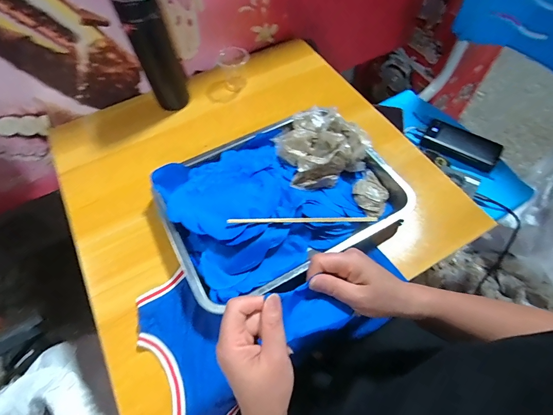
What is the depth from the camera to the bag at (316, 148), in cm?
51.2
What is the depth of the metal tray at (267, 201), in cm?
48.4
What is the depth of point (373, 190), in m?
0.488
